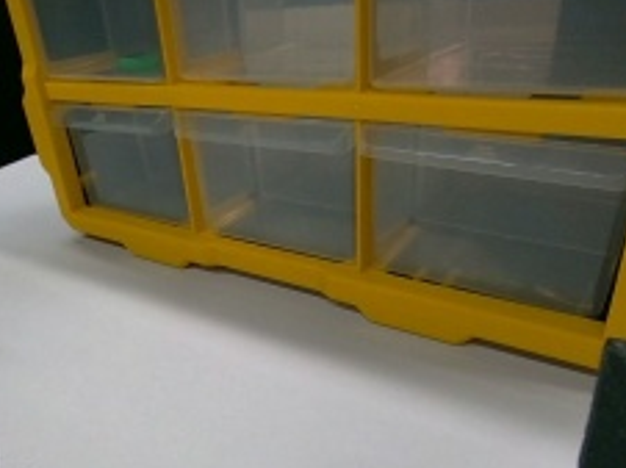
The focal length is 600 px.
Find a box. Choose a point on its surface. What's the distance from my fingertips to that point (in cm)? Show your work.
Where the fingertips would meet: at (278, 356), depth ≈ 11.2 cm
Box: at (502, 209), depth ≈ 27.1 cm
Forward = object depth − fingertip depth = 27.1 − 11.2 = 15.9 cm
Right of the fingertips ≈ 11.4 cm
Down from the fingertips ≈ -5.7 cm
Distance = √(forward² + right² + down²) = √(15.9² + 11.4² + (-5.7)²) = 20.4 cm
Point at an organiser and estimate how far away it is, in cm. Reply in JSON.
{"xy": [403, 148], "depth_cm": 27.1}
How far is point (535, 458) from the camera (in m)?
0.236
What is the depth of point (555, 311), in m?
0.276
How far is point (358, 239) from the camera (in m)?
0.319
